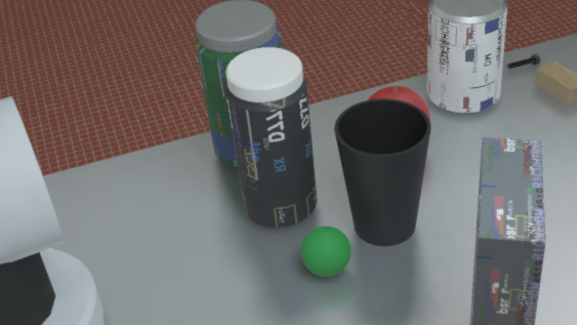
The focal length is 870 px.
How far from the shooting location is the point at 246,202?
74.3 cm

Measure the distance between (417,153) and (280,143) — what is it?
10.9 cm

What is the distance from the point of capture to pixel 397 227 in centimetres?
70.4

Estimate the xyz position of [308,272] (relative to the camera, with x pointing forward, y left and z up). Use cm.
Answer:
(70.6, -1.7, -8.9)

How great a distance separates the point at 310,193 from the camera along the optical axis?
737 mm

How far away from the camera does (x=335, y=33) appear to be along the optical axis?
2.493m

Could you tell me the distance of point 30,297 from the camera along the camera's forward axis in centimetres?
62.4

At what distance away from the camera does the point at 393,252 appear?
71.4 cm

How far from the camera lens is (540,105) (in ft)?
2.800

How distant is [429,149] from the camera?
32.07 inches

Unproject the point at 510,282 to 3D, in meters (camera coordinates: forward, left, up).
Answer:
(0.493, -0.128, -0.069)

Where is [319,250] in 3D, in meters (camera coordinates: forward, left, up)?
(0.675, -0.024, -0.068)

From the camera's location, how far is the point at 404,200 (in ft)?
2.246
